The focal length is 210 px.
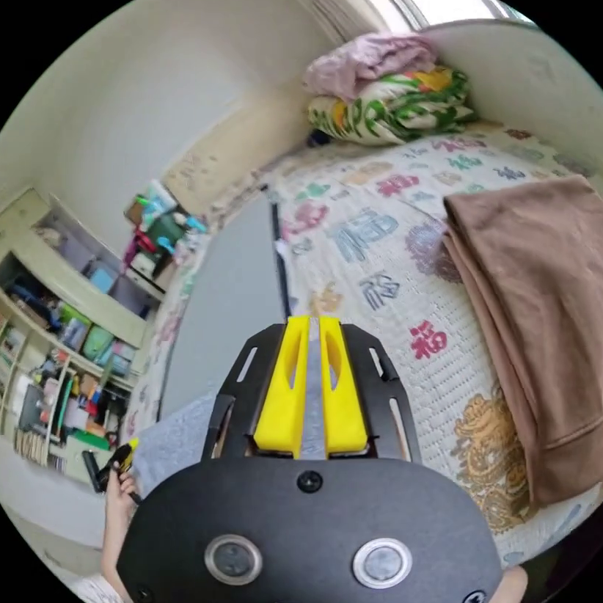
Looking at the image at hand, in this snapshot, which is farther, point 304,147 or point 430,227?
point 304,147

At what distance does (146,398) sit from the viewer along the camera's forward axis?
2.212 feet

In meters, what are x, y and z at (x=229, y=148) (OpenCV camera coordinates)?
(-0.765, -1.629, 1.815)

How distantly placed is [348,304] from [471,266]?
23.3 cm

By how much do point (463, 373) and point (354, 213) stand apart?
0.52 metres

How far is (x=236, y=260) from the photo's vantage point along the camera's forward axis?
81.1 centimetres

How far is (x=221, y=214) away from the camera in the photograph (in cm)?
175.8

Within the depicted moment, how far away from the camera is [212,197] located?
6.865 feet

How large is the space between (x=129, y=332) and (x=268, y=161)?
2.82 m

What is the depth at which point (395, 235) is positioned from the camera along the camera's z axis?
1.471ft

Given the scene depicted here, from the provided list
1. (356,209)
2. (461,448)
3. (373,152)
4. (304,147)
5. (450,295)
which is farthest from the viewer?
(304,147)

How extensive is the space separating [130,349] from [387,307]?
130.45 inches

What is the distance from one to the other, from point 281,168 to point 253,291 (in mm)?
1549

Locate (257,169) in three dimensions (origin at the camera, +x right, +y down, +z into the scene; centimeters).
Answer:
(-46.8, -139.4, 193.6)

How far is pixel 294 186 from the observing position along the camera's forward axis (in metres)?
1.07

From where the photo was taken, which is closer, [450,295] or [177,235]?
[450,295]

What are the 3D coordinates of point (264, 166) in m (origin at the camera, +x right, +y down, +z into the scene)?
(-0.388, -1.401, 1.915)

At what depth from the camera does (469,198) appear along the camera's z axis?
0.27 metres

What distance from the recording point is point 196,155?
180.3cm

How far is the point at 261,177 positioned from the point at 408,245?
184.1cm

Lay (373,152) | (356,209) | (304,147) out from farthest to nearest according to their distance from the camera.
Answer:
(304,147) → (373,152) → (356,209)

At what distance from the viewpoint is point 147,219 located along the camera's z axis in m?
1.84

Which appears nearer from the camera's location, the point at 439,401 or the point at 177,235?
the point at 439,401
